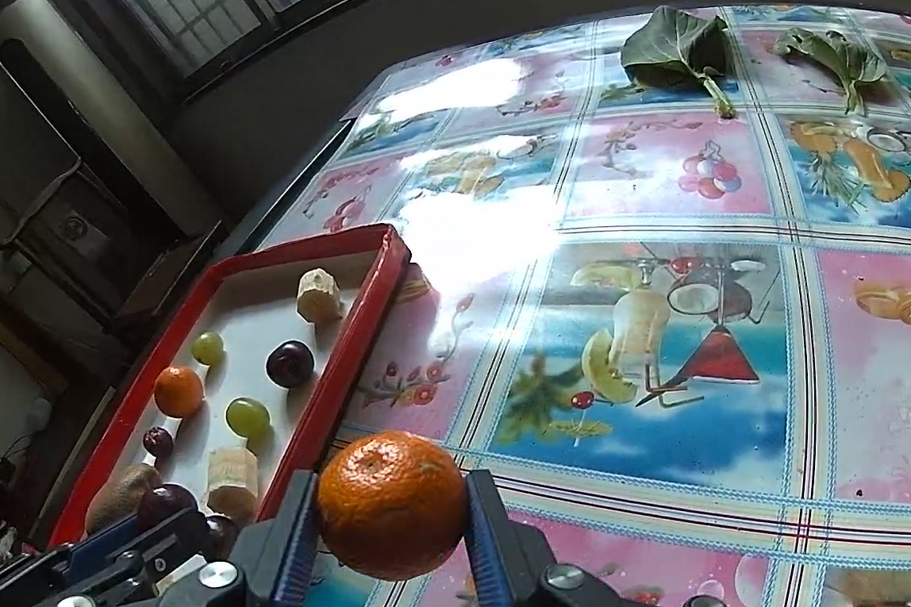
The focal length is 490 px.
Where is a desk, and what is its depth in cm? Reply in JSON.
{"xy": [672, 475], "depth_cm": 15.3}
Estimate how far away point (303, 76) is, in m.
1.380
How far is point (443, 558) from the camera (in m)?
0.106
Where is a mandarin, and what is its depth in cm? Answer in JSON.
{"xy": [392, 503], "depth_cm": 10.2}
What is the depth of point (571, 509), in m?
0.167
